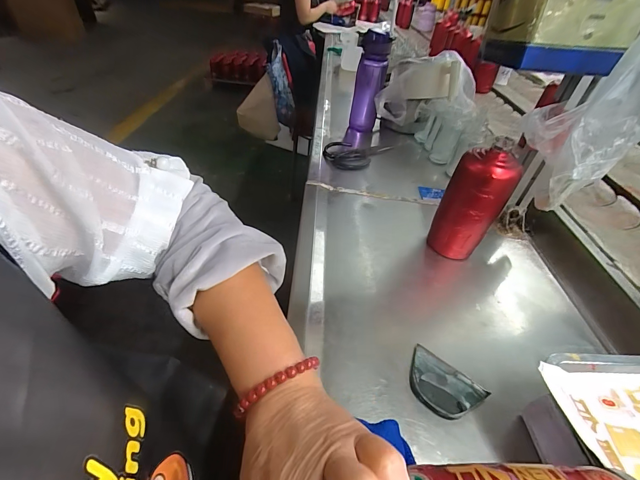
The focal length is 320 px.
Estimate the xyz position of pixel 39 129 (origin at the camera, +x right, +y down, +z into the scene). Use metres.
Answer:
(-0.167, -0.066, 0.189)

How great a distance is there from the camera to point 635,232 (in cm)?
60.4

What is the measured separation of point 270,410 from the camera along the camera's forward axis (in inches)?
8.19

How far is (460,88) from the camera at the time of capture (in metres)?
0.776

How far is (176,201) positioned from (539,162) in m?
0.578

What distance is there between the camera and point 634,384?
12.60 inches

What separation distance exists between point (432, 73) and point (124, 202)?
773mm

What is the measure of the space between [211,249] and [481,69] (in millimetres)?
1223

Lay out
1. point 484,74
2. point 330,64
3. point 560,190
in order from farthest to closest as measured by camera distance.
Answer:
point 330,64, point 484,74, point 560,190

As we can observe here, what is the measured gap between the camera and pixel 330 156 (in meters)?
0.732

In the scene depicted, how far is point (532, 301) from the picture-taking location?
0.483m

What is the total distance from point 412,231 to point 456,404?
30.1cm

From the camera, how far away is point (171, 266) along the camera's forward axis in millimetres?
263

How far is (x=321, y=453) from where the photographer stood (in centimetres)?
16.7

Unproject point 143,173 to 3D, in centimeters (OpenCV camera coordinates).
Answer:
(-14.2, -5.3, 25.5)

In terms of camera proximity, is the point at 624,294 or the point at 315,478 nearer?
the point at 315,478

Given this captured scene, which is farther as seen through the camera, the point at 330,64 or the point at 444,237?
the point at 330,64

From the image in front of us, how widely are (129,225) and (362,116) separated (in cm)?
76.0

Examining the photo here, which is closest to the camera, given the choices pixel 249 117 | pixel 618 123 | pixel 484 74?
pixel 618 123

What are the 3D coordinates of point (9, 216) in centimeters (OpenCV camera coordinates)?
(-16.9, -1.3, 17.3)

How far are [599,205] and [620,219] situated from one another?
0.153 ft

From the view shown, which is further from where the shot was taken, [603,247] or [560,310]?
[603,247]

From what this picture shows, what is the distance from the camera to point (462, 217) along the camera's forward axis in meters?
0.475
